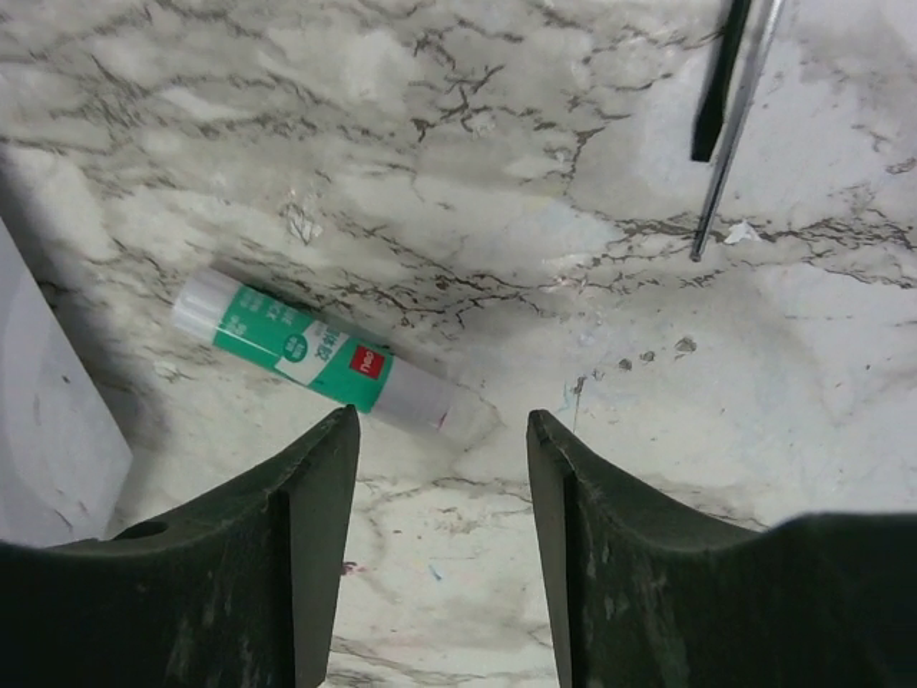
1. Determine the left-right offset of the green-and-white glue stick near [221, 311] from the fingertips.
Left by 58 millimetres.
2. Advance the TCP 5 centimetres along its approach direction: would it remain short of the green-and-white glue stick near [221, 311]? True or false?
False.
